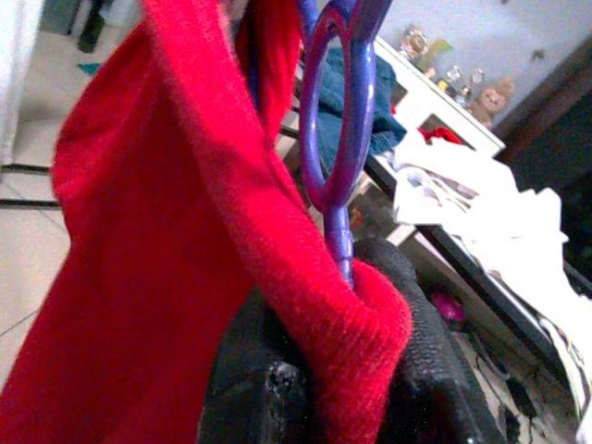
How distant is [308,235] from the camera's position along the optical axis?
0.205ft

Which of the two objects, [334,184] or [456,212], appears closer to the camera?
[334,184]

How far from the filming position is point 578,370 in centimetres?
42.0

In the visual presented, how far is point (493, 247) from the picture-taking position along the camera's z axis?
1.728 feet

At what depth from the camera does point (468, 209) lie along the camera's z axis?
53.4 cm

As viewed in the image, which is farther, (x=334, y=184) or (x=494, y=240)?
(x=494, y=240)

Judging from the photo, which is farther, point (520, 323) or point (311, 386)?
point (520, 323)

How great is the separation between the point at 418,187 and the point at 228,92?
1.719 ft

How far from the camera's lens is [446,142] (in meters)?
0.672

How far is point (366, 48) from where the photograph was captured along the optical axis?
0.199ft

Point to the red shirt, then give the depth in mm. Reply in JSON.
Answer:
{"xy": [351, 314], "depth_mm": 55}

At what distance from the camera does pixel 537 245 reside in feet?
1.909

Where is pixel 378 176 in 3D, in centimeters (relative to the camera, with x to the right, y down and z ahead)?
(13.1, -6.6, 58.7)

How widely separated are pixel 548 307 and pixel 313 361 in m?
0.533

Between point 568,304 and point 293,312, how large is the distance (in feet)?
1.920

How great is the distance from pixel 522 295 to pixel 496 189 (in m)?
0.159

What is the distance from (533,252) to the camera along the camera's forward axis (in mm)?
576

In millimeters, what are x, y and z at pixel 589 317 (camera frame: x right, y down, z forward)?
(407, 138, 515)

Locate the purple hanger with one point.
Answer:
(340, 140)
